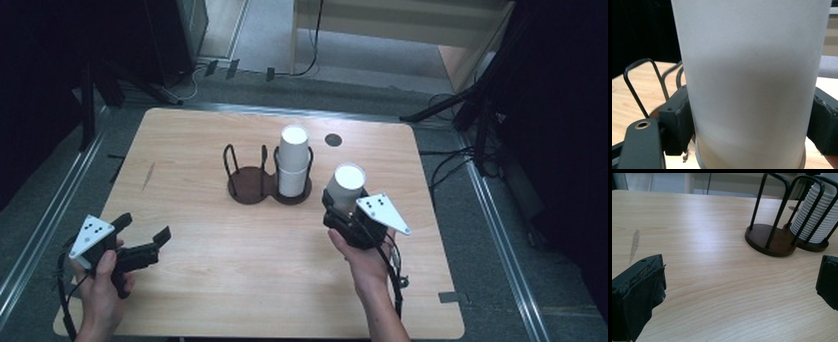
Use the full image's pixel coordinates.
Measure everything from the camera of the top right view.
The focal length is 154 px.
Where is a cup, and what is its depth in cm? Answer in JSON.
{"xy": [751, 78], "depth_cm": 5.0}
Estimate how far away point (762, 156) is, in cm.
6.6
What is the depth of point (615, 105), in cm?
38.8
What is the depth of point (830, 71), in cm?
179.2
